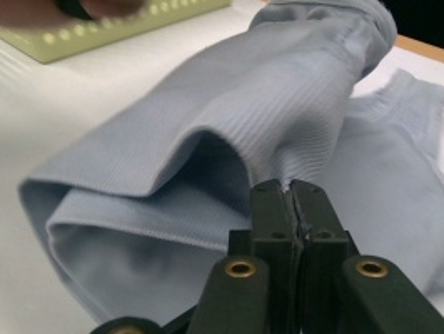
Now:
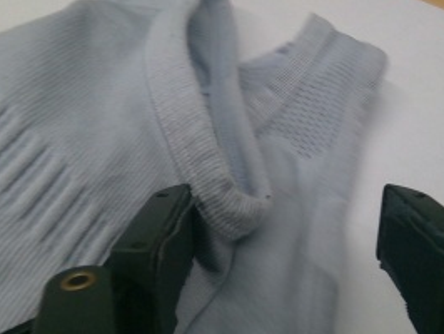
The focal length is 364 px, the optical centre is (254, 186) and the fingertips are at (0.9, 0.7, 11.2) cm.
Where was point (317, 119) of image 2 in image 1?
[413, 117]
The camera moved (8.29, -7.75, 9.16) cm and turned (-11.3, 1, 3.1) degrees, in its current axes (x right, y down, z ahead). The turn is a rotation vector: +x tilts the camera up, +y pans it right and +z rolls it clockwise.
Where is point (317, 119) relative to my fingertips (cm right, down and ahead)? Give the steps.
In image 1: (413, 117)
Lens distortion: small
With the camera's turn undone = (413, 117) rotated by (11.3, -1, -3.1) degrees = (409, 31)
Disparity in x = 409 − 317 = 92 px
Pixels from centre = 409 − 254 = 155 px
Depth = (focal length × move right − pixels from centre × move ahead) ÷ disparity = (364 × 8.29 − 155 × 9.16) ÷ 92 = (3017.56 − 1419.8) ÷ 92 = 1597.76 ÷ 92 = 17.4 cm
Right of the camera = (x − centre x) × depth ÷ focal length = (317 − 254) × 17.4 ÷ 364 = 3.0 cm
Down from the camera = (y − centre y) × depth ÷ focal length = (119 − 186) × 17.4 ÷ 364 = -3.2 cm
From the fingertips = (right, down, depth) − fingertips = (3.0, -3.2, 17.4) − (0.9, 0.7, 11.2) = (2.1, -3.9, 6.2) cm
Would closing now pinch that exact spot? no
